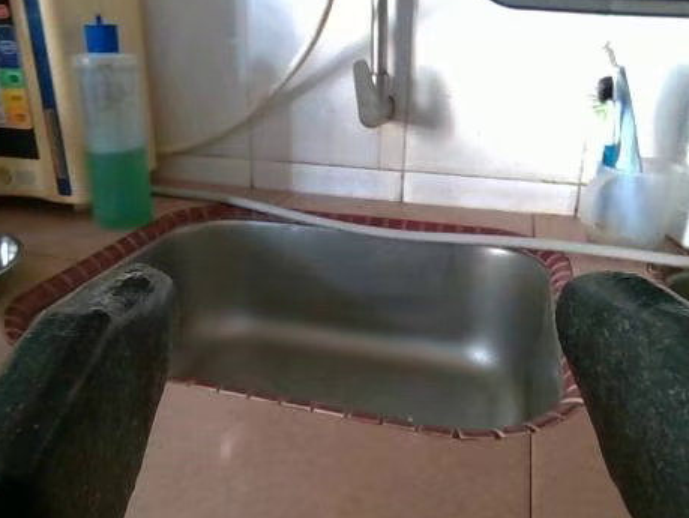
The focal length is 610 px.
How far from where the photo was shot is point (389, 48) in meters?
0.65

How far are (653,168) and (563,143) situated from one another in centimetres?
11.6

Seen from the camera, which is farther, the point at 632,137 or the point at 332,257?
the point at 332,257

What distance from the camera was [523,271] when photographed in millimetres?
580

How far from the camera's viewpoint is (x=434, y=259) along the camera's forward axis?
633 mm

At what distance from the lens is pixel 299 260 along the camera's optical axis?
2.210ft

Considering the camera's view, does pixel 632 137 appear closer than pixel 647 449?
No

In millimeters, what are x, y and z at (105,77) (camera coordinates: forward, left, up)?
(546, 221, 168)

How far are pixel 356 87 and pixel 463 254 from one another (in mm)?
199

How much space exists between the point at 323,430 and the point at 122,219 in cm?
37.6

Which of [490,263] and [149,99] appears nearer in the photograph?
[490,263]

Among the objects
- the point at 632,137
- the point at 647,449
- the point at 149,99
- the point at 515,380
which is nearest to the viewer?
the point at 647,449

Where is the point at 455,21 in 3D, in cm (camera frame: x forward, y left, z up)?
(62.6, -11.4, 24.5)

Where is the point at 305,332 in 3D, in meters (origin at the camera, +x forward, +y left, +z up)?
(0.698, 0.046, -0.084)

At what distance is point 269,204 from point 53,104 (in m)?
0.24

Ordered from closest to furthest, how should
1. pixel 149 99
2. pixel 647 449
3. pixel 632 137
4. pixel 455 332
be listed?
pixel 647 449 < pixel 632 137 < pixel 455 332 < pixel 149 99

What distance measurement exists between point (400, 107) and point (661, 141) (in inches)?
10.48

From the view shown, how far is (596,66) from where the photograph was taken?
2.003ft

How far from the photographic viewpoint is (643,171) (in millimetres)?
536

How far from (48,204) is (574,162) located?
57.6cm

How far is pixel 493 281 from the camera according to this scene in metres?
0.61

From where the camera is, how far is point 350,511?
0.27 metres

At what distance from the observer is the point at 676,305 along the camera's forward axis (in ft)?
0.27
